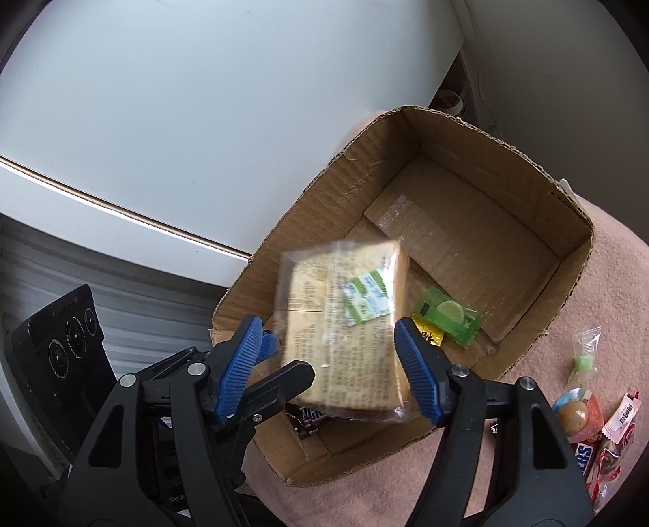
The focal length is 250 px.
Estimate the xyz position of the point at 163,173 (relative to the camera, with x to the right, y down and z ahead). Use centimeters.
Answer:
(-13.3, -6.8, 16.4)

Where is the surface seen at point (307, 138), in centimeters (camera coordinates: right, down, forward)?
(-2.0, -12.8, 24.5)

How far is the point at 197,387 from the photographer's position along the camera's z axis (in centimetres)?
6.6

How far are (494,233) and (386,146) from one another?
9.9 cm

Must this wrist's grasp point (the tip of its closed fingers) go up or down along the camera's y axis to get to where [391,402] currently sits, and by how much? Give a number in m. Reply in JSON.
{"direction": "down", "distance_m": 0.043}

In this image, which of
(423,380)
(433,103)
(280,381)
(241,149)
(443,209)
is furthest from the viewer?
(433,103)

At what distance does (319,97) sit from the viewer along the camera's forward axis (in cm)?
22.8

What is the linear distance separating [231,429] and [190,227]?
176mm

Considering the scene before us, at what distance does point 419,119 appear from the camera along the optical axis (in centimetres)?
14.4

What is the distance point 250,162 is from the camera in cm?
21.7

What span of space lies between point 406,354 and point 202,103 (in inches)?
8.81

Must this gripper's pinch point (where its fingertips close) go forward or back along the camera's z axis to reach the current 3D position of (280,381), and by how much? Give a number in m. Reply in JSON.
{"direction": "back", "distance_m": 0.026}

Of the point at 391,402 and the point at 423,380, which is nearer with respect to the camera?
the point at 423,380

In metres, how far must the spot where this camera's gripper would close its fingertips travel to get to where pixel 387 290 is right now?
0.047

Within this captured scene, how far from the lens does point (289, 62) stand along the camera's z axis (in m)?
0.185

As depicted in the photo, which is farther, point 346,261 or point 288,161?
point 288,161

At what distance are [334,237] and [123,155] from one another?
0.188 m

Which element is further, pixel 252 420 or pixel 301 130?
pixel 301 130

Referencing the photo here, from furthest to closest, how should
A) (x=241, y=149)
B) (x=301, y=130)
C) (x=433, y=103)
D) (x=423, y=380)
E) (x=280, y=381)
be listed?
(x=433, y=103) → (x=301, y=130) → (x=241, y=149) → (x=280, y=381) → (x=423, y=380)

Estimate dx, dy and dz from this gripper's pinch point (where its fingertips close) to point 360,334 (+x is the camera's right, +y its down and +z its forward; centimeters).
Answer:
(2.0, 1.0, 1.6)

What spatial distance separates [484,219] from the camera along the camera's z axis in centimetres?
14.5

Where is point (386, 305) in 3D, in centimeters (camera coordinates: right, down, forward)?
(3.7, 2.9, 14.8)

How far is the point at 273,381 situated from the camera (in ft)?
0.332

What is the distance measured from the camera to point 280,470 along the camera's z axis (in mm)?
140

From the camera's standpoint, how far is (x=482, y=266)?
0.457ft

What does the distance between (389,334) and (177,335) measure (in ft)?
1.283
